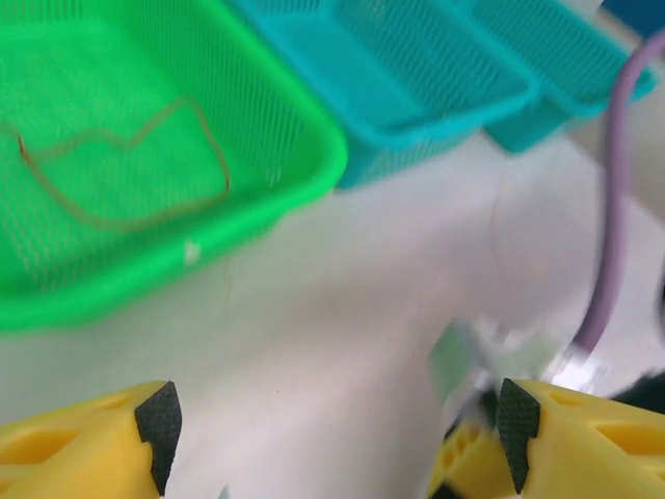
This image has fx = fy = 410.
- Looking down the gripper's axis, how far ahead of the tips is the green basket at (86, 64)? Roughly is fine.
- 35 cm
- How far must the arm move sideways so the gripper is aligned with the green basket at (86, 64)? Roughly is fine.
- left: 24 cm
